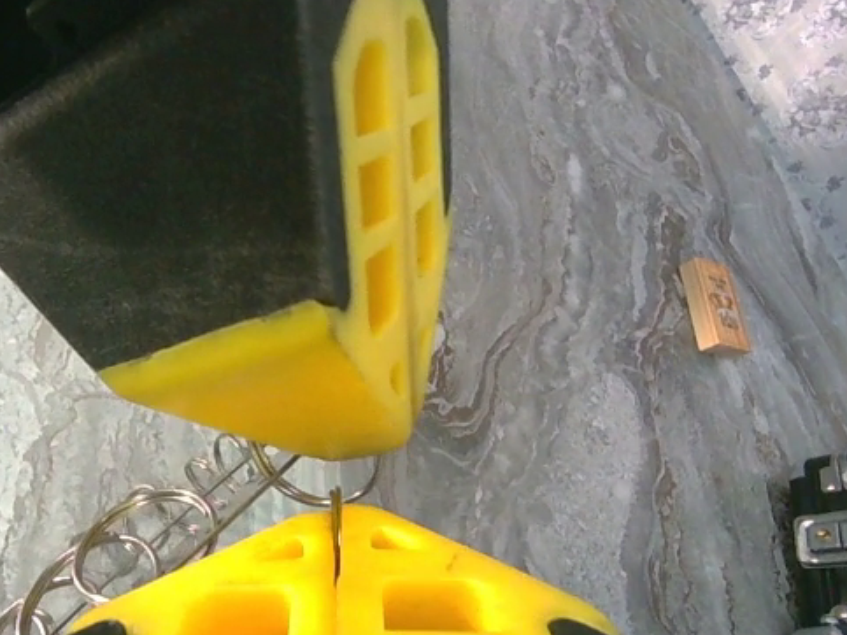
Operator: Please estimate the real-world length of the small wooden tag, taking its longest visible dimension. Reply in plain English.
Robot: Probably 0.062 m.
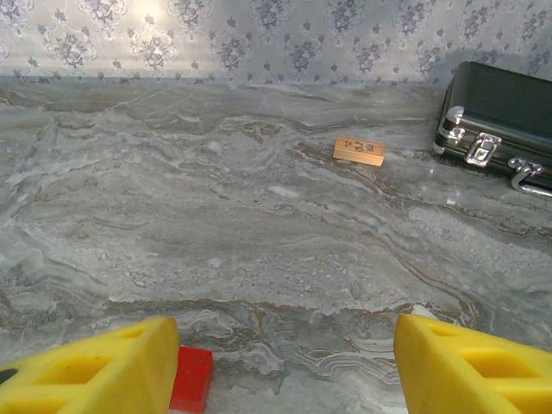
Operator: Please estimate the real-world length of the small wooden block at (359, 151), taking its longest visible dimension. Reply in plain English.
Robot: Probably 0.060 m.
